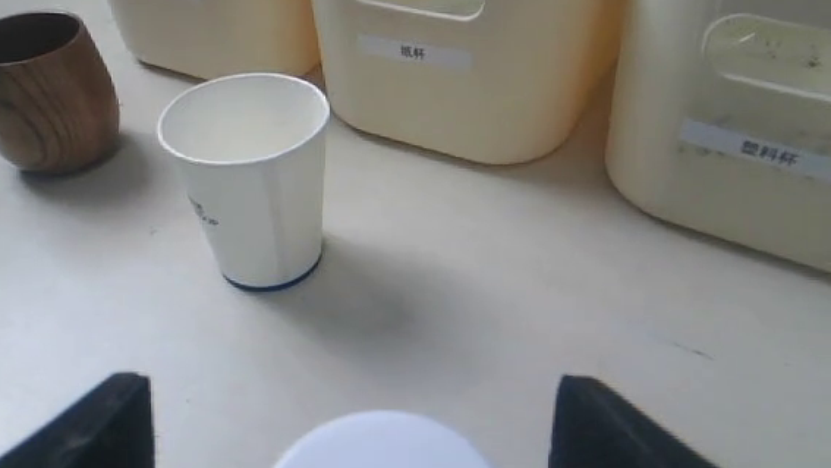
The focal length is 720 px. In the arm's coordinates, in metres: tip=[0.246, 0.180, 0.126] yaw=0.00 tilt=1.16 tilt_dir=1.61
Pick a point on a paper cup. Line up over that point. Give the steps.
Paper cup: pixel (242, 137)
Spot straight below the gripper: (356, 423)
Error right in the image ≈ -0.064 m
Error up in the image ≈ 0.223 m
Image right, in the arm's axes = (cos(yaw), sin(yaw)) = (cos(0.00), sin(0.00)) = (1.000, 0.000)
Image up, in the arm's axes = (-sin(yaw), cos(yaw)) = (0.000, 1.000)
Move = error right × image right + error up × image up = -0.064 × (1.000, 0.000) + 0.223 × (0.000, 1.000) = (-0.064, 0.223) m
New position = tip + move = (0.246, 0.180) + (-0.064, 0.223) = (0.182, 0.403) m
Length of the move = √((-0.064)² + 0.223²) = 0.232 m
Lined up before the move (within 0.02 m)? 0.232 ≥ 0.02, so no
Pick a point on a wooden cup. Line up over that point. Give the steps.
Wooden cup: pixel (41, 90)
Spot straight below the gripper: (356, 423)
Error right in the image ≈ -0.172 m
Error up in the image ≈ 0.262 m
Image right, in the arm's axes = (cos(yaw), sin(yaw)) = (cos(0.00), sin(0.00)) = (1.000, 0.000)
Image up, in the arm's axes = (-sin(yaw), cos(yaw)) = (0.000, 1.000)
Move = error right × image right + error up × image up = -0.172 × (1.000, 0.000) + 0.262 × (0.000, 1.000) = (-0.172, 0.262) m
New position = tip + move = (0.246, 0.180) + (-0.172, 0.262) = (0.074, 0.442) m
Length of the move = √((-0.172)² + 0.262²) = 0.313 m
Lined up before the move (within 0.02 m)? 0.313 ≥ 0.02, so no
